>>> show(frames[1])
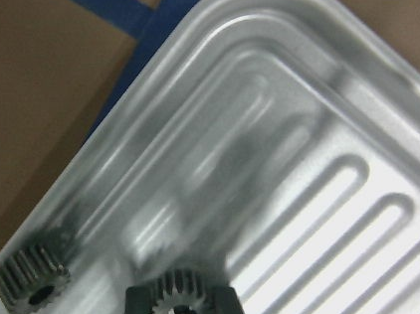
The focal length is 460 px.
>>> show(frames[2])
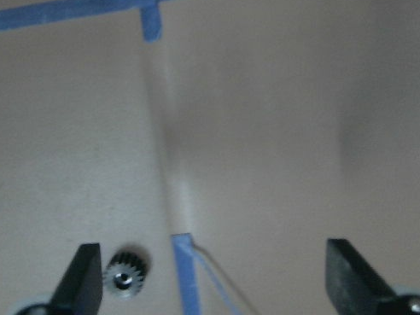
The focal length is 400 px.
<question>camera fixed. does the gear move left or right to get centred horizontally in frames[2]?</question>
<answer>right</answer>
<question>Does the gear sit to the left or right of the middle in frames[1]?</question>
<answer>left</answer>
